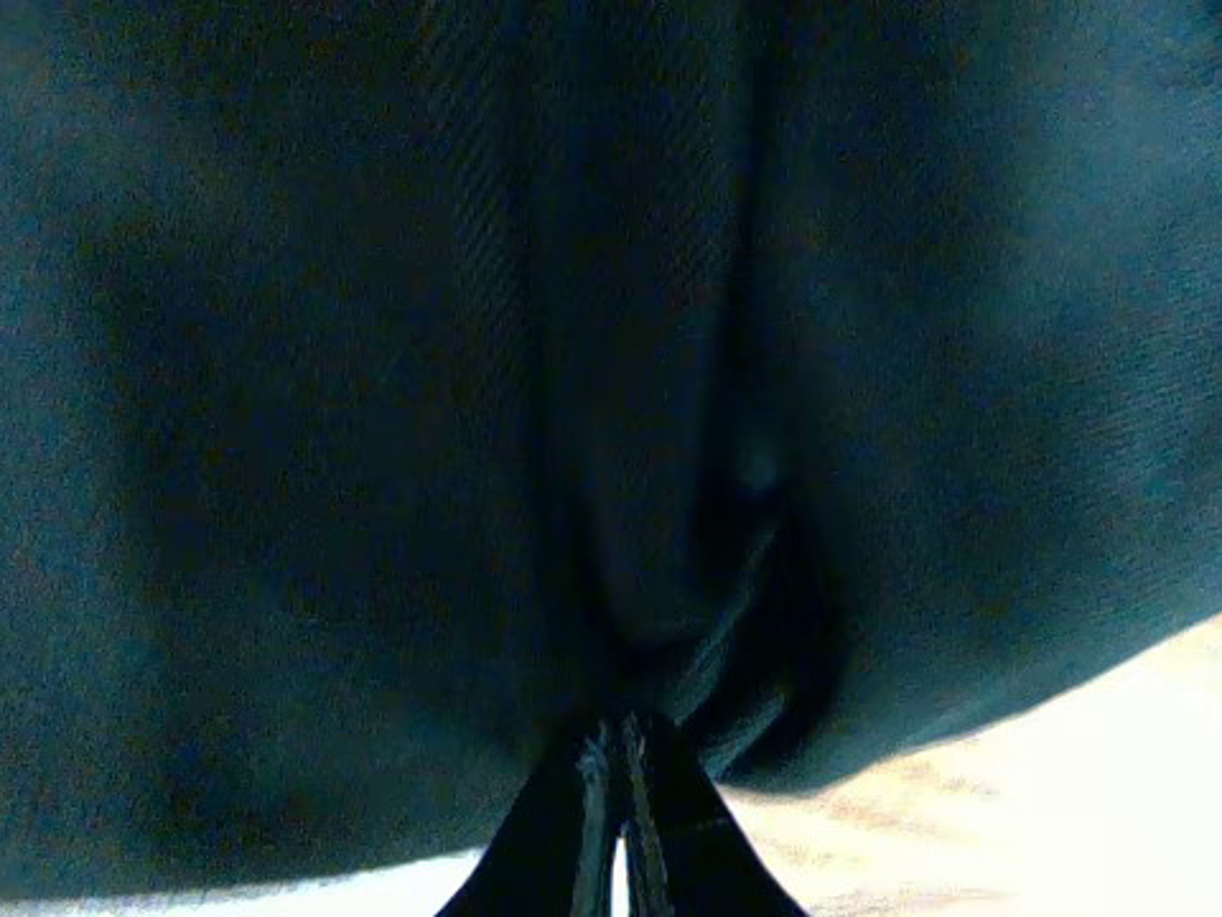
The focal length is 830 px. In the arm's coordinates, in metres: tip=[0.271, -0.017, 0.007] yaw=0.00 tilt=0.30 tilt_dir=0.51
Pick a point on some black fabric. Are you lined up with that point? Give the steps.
Black fabric: at (747, 365)
Spot straight below the gripper: (581, 681)
Offset right in the image ≈ 0.022 m
Offset up in the image ≈ 0.040 m
Image right, in the arm's axes = (cos(yaw), sin(yaw)) = (cos(0.00), sin(0.00)) = (1.000, 0.000)
Image up, in the arm's axes = (-sin(yaw), cos(yaw)) = (0.000, 1.000)
Move = offset right * image right + offset up * image up = 0.022 * (1.000, 0.000) + 0.040 * (0.000, 1.000) = (0.022, 0.040) m
Target = tip + move = (0.271, -0.017) + (0.022, 0.040) = (0.293, 0.023) m
Distance to move = sqrt(0.022^2 + 0.040^2) = 0.046 m
Lined up (within 0.02 m)? 0.046 >= 0.02, so no
